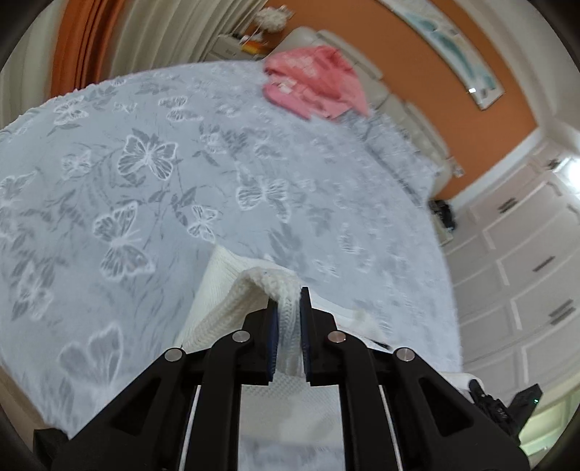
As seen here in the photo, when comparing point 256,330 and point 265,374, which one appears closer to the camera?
point 265,374

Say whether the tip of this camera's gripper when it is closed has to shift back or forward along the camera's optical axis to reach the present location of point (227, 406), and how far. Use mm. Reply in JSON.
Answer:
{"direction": "back", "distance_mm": 85}

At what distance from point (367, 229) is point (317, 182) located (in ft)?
0.73

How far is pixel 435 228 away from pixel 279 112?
1.90m

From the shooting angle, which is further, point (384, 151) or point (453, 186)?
point (453, 186)

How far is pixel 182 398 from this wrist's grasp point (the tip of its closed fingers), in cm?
8.8

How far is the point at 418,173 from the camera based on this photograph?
135.1cm

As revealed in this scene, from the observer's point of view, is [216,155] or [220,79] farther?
[220,79]

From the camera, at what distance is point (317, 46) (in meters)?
1.15

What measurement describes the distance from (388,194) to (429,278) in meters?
0.47

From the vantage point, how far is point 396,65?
4.295 feet

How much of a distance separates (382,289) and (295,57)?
1390mm

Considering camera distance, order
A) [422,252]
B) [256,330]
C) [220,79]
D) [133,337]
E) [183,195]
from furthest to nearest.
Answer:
[422,252], [220,79], [183,195], [133,337], [256,330]

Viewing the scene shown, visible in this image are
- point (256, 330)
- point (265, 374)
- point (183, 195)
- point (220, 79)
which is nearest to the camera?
point (265, 374)

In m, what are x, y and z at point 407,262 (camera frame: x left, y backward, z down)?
(-0.460, -0.780, 0.103)

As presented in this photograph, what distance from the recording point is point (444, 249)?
1969mm

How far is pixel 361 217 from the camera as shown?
0.72m

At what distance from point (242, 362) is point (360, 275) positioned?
0.52 meters

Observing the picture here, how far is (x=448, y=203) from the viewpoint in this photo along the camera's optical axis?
202.2 cm

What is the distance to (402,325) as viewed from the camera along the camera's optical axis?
555mm

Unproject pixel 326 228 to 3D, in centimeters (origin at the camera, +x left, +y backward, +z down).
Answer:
(-9.4, -56.1, -2.1)

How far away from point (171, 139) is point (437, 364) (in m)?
1.06

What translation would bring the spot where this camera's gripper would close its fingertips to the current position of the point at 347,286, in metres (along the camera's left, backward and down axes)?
(-0.136, -0.366, 0.081)

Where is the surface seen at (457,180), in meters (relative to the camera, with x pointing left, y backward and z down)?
(-1.797, -1.829, -0.597)

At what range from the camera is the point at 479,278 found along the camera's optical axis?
1.41 metres

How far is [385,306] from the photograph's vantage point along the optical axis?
548mm

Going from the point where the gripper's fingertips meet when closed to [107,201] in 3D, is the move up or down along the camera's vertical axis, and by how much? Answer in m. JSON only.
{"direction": "up", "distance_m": 0.088}
